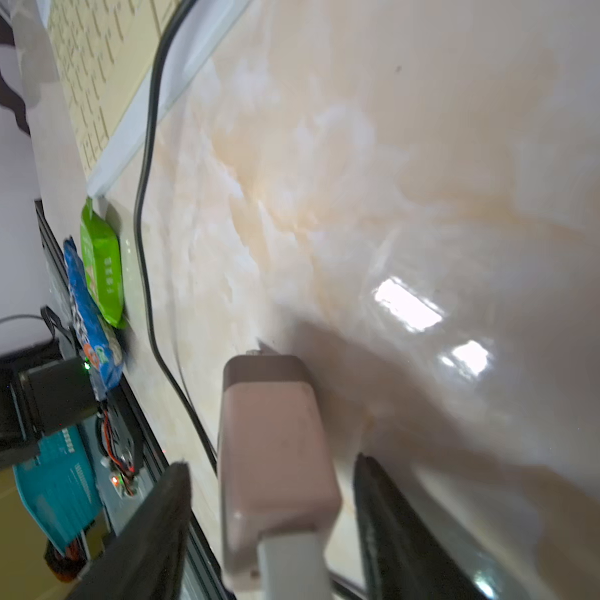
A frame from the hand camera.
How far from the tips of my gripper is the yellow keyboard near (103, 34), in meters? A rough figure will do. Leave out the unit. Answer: 0.21
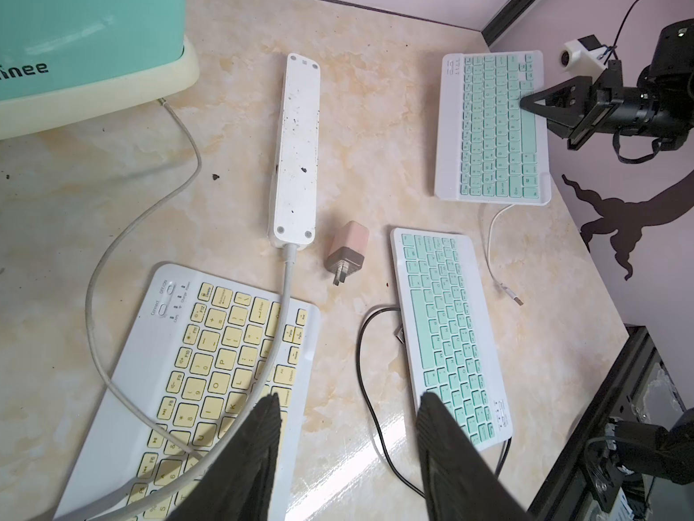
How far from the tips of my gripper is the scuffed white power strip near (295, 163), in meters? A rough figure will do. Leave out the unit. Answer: 0.26
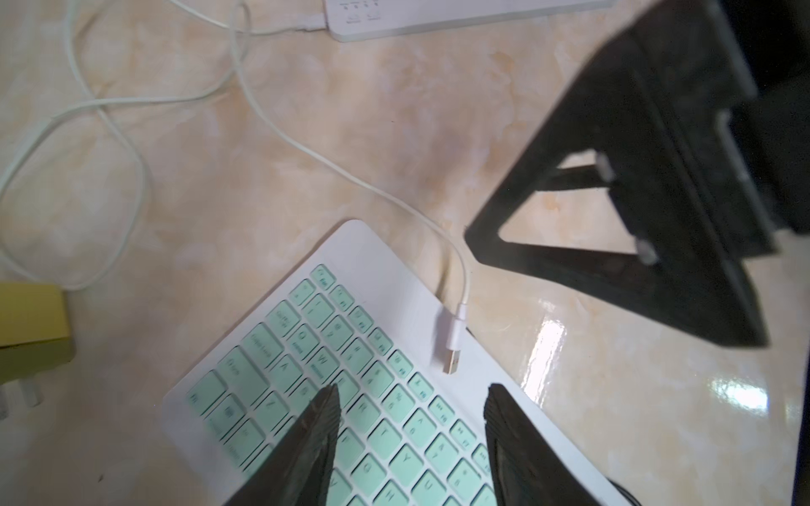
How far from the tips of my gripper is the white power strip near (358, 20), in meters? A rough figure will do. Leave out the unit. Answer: 0.25
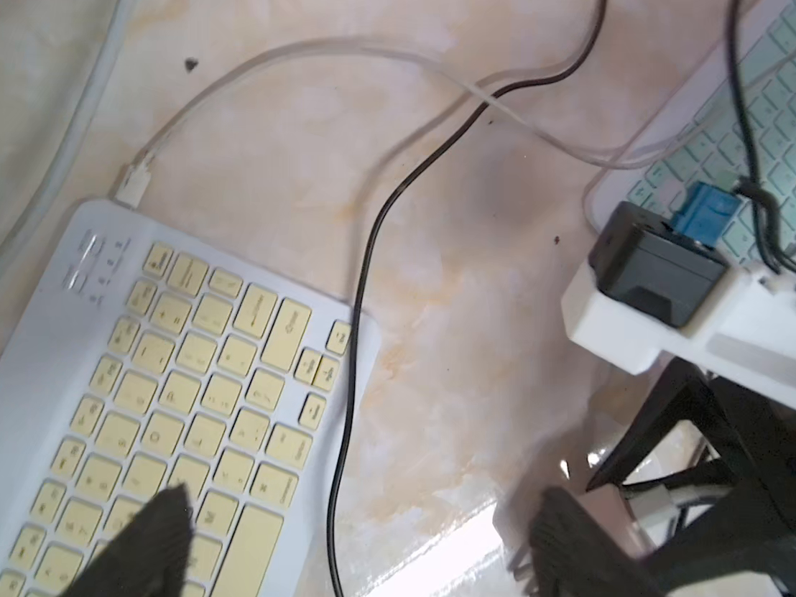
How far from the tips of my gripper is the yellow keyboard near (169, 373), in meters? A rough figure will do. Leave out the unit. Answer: 0.14
